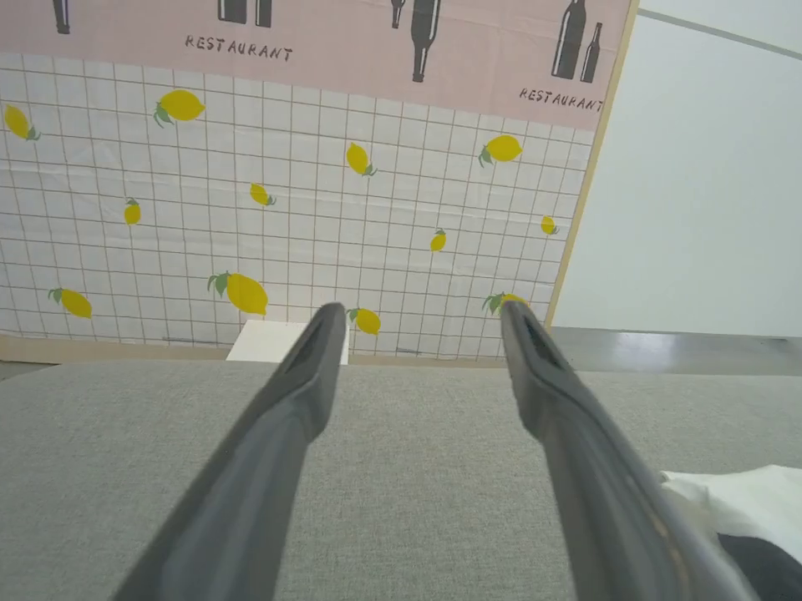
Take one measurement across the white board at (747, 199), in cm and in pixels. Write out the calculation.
Actual span ≈ 78.2 cm
Endpoints: (710, 332), (788, 57)
Span in the image = √((788 - 710)² + (332 - 57)²) = 286 px
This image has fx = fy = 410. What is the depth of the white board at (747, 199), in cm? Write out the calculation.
Depth = focal length × actual span / span in the image = 410 × 78.2 / 286 = 112.1 cm
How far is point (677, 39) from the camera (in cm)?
93.8
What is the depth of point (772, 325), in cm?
129.6
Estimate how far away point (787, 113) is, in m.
1.033
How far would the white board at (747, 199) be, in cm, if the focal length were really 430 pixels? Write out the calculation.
Depth = focal length × actual span / span in the image = 430 × 78.2 / 286 = 117.6 cm
